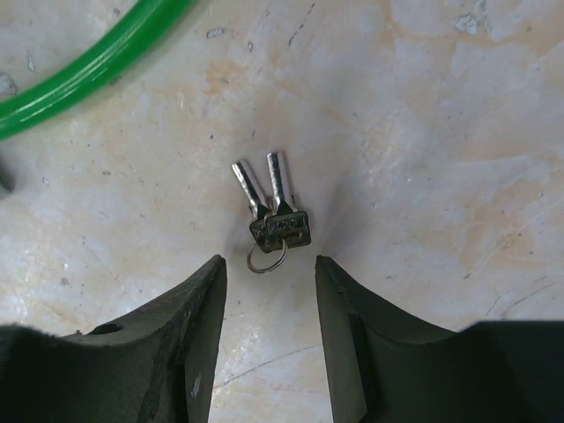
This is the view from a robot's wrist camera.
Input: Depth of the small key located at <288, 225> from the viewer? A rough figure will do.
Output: ~14 centimetres
